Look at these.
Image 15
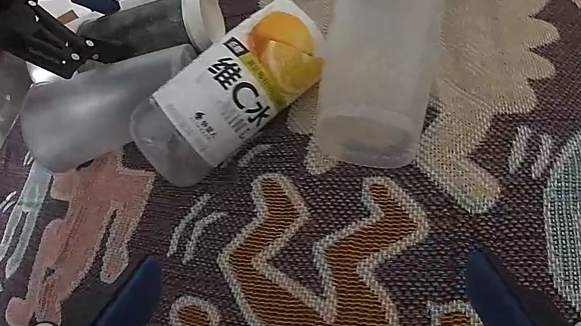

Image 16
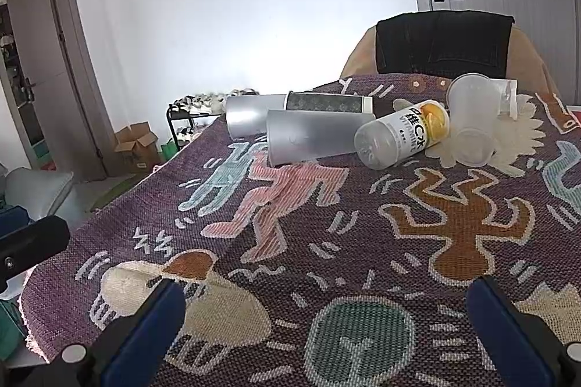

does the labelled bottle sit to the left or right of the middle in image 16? right
